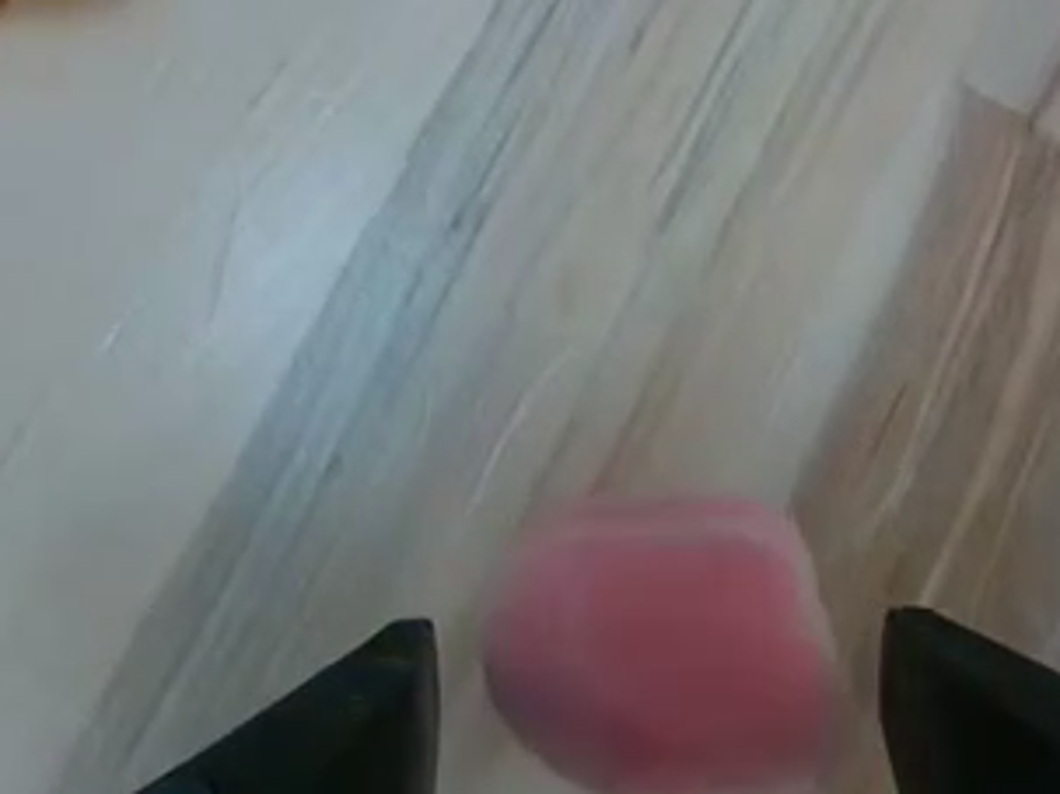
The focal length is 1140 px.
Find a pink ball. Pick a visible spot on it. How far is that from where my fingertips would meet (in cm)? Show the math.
Where the fingertips would meet: pixel (655, 664), depth ≈ 11.0 cm
Pink ball: pixel (659, 645), depth ≈ 9.6 cm
Ahead = object depth − fingertip depth = 9.6 − 11.0 = -1.4 cm
Right of the fingertips ≈ -0.1 cm
Down from the fingertips ≈ -0.4 cm
Total distance = √(ahead² + right² + down²) = √((-1.4)² + (-0.1)² + (-0.4)²) = 1.5 cm
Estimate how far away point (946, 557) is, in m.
0.122
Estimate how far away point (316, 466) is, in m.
0.120
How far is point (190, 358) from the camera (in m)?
0.119
